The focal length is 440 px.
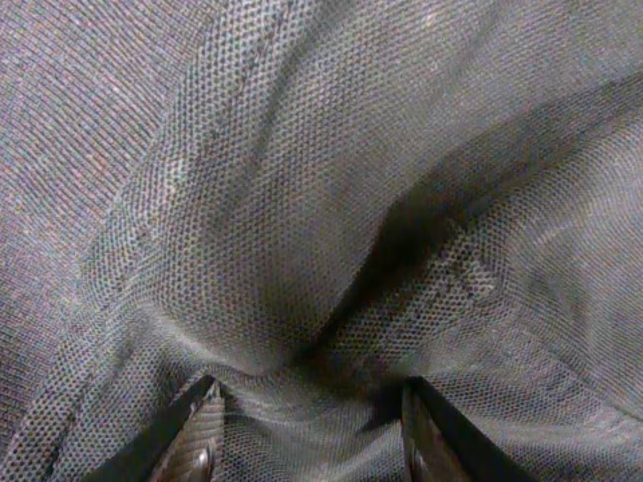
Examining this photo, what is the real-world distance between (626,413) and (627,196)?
0.193ft

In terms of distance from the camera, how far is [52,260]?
0.084 meters

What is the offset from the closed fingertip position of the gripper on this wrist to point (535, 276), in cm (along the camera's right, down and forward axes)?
(5.0, -2.6, 0.3)

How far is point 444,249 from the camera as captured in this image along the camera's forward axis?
0.091m

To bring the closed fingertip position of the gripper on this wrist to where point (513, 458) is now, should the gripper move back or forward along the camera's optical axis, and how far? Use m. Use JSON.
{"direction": "forward", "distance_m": 0.018}

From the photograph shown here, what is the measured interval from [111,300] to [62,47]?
0.047 meters

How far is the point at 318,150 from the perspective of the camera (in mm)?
81

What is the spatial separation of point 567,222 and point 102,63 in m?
0.101

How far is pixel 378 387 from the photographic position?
0.096 m

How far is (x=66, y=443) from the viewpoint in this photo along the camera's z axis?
0.089 m

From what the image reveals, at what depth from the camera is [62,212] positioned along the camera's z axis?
8.1 cm

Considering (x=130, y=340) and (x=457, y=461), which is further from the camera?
(x=130, y=340)

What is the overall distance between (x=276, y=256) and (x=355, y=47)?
0.136 ft

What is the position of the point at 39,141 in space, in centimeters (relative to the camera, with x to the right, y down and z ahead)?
(-5.1, -1.8, 7.8)

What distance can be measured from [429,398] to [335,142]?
0.050 meters

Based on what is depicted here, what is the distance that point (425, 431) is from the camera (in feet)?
0.246

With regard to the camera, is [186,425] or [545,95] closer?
[186,425]

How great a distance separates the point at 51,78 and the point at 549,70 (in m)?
0.097

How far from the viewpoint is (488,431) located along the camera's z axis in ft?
0.355

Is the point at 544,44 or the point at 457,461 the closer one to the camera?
the point at 457,461

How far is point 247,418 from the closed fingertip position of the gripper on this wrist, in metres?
0.016

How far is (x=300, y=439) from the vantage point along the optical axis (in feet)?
0.327

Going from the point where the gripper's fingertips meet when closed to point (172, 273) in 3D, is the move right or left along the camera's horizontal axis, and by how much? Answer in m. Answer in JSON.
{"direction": "left", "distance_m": 0.026}

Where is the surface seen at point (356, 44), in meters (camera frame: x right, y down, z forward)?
(0.006, -0.035, 0.077)

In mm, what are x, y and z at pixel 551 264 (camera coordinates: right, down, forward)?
(53, 5, 100)
